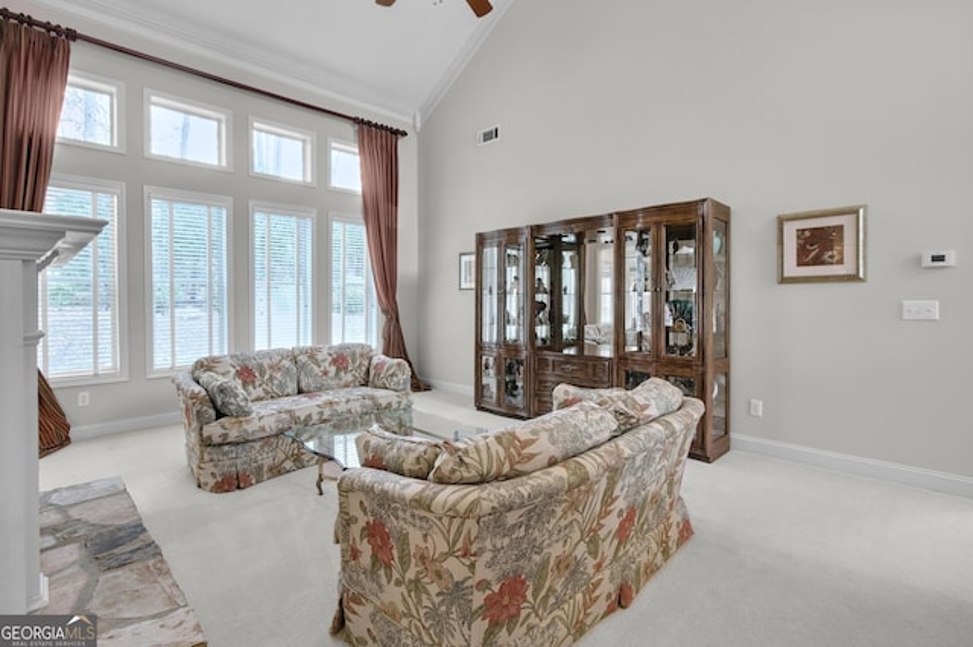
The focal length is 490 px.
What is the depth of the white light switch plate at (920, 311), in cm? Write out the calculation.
Endpoints: (901, 310), (940, 310)
Actual span ≈ 25.6 cm
Apparent span = 940 − 901 = 39 px
Depth = focal length × actual span / apparent span = 490 × 25.6 / 39 = 321.6 cm
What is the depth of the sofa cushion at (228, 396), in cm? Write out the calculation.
Endpoints: (197, 372), (251, 413)
Actual span ≈ 46.1 cm
Apparent span = √((251 − 197)² + (413 − 372)²) = 68 px
Depth = focal length × actual span / apparent span = 490 × 46.1 / 68 = 332.2 cm
